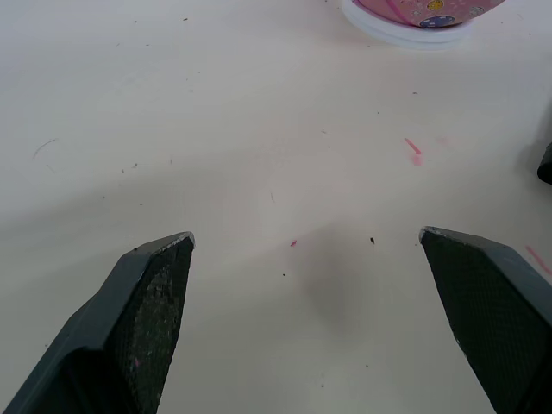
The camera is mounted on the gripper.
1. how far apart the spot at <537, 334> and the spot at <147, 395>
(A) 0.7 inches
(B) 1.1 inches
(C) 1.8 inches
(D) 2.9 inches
D
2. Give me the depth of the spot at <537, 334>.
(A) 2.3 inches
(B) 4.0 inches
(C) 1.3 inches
A
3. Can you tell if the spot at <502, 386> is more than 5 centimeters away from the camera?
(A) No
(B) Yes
B
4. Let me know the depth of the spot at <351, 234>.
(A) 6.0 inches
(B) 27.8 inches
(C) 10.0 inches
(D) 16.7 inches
A
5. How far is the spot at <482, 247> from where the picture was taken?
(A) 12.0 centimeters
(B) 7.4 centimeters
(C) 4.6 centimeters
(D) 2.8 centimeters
B
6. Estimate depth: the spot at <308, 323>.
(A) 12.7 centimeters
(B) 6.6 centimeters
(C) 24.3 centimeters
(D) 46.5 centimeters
A
